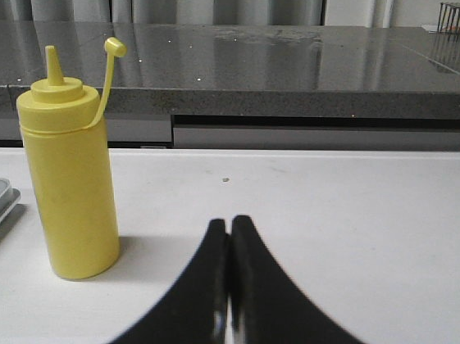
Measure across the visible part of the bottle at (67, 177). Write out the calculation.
True size ~ 17.7 cm
Edge pixels: (65, 278), (71, 77)
Size in the image = sqrt((71 - 65)**2 + (278 - 77)**2) = 201 px
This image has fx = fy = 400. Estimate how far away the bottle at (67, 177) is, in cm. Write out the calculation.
Distance = focal length * true size / size in the image = 400 * 17.7 / 201 = 35.2 cm
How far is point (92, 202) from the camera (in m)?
0.34
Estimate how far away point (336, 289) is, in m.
0.36
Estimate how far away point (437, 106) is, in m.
0.58
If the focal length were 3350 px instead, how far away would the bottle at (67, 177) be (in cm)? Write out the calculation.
Distance = focal length * true size / size in the image = 3350 * 17.7 / 201 = 295.0 cm
